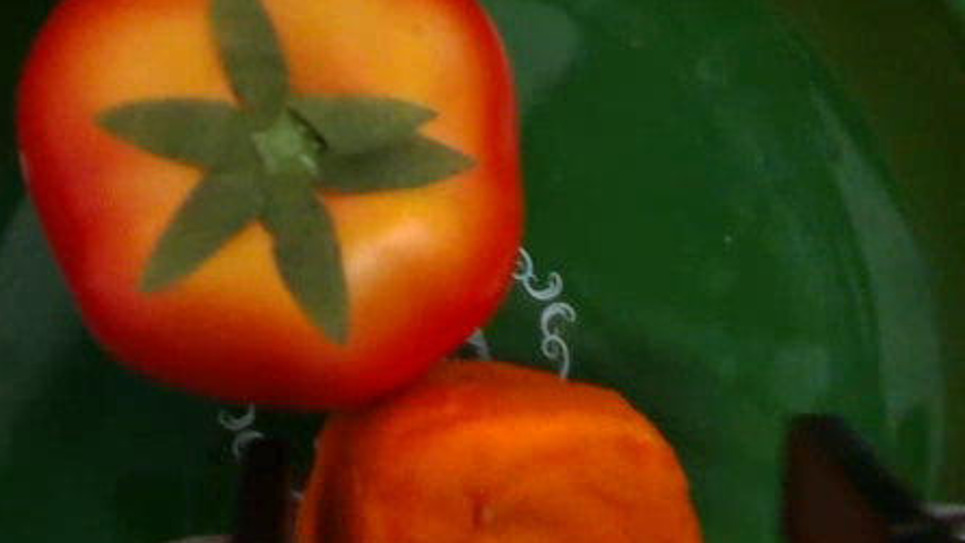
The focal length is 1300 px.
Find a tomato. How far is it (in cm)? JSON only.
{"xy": [269, 104], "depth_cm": 16.7}
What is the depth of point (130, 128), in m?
0.166
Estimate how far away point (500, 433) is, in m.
0.180
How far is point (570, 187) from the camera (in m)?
0.229
